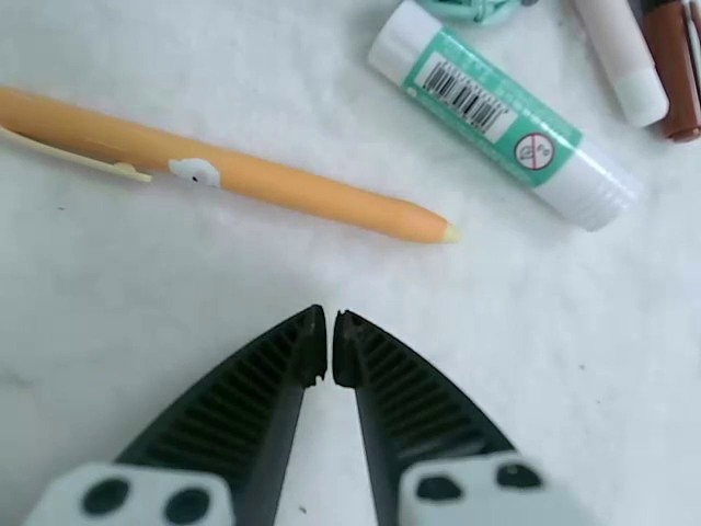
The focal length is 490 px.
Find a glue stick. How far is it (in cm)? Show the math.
Location: (504, 115)
Opposite edges: (383, 26), (619, 212)
Size in the image = sqrt((619 - 383)**2 + (212 - 26)**2) = 300 px
Physical size ~ 8.9 cm
Depth = focal length * physical size / size in the image = 490 * 8.9 / 300 = 14.5 cm
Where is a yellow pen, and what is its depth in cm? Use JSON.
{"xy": [220, 169], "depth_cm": 13.2}
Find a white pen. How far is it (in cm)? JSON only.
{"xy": [619, 56], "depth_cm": 15.5}
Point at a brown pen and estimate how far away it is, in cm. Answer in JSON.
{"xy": [670, 77], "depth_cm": 15.5}
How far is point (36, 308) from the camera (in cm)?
13.7
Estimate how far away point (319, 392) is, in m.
0.15
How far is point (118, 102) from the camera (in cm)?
14.3
